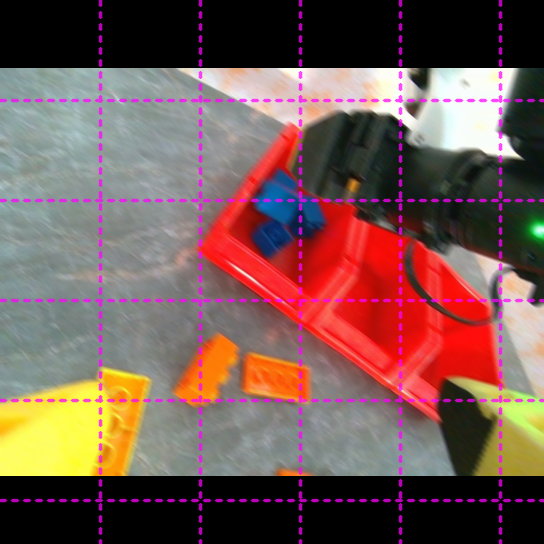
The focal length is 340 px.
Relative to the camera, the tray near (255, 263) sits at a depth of 11.7 inches.
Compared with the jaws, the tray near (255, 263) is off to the left.
